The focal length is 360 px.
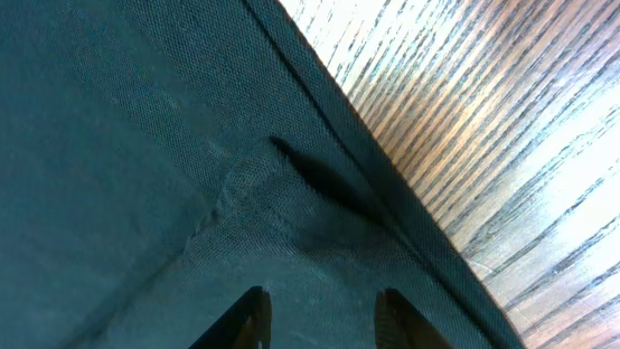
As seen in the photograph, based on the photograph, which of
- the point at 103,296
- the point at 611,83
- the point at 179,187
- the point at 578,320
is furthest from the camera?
the point at 103,296

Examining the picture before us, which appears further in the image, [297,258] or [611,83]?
[297,258]

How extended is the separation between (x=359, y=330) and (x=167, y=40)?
0.122m

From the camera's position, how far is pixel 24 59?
0.443 feet

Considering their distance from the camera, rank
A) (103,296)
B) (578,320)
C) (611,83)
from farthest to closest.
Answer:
(103,296), (578,320), (611,83)

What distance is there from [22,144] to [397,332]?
0.171 m

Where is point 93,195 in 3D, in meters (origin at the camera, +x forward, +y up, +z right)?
(0.158, -0.009, -0.093)

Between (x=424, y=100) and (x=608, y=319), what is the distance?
8.9cm

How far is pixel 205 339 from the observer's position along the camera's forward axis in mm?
66

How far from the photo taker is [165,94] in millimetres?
122

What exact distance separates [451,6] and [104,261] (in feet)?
0.600

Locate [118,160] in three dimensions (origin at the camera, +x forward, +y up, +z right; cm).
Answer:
(14.4, 0.5, -7.5)

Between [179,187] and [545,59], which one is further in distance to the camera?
[179,187]

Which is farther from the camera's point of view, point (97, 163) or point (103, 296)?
point (103, 296)

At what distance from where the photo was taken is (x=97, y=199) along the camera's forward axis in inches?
6.25

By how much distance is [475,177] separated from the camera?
10.1 cm

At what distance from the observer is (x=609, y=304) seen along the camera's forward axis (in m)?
0.105

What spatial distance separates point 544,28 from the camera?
8.0 centimetres

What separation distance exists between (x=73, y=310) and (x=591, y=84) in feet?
0.857

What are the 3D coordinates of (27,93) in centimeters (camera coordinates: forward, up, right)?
(14.3, 3.2, -11.0)

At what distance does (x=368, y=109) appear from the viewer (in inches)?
4.04

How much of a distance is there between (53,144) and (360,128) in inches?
5.11

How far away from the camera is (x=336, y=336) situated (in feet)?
0.472
